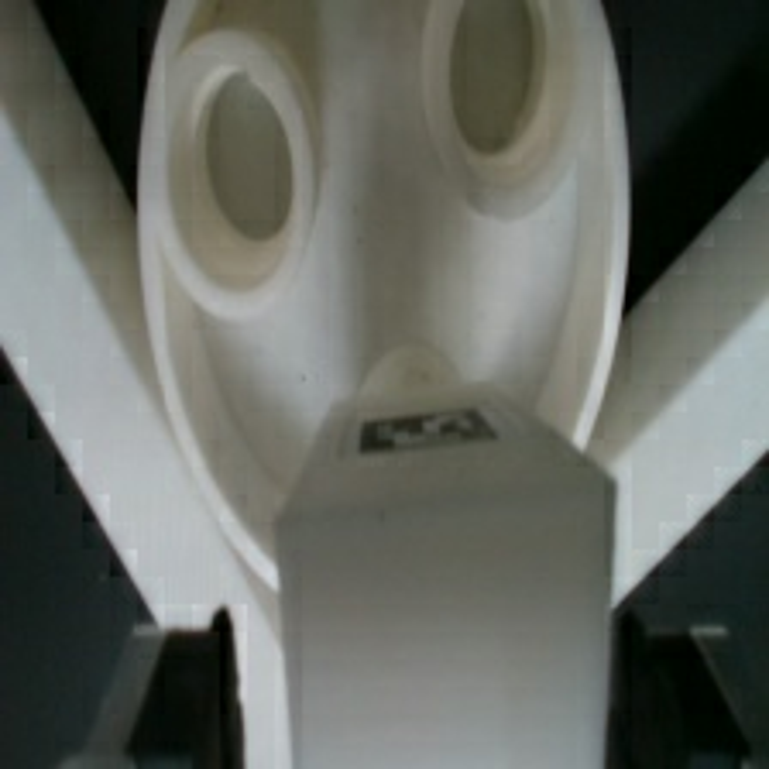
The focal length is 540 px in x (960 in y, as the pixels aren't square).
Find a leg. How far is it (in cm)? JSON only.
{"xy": [441, 568], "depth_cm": 5.9}
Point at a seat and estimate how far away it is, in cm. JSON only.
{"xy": [345, 327], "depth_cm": 13.9}
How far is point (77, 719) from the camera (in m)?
0.168
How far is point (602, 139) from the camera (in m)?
0.115
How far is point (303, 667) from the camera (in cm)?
6.0
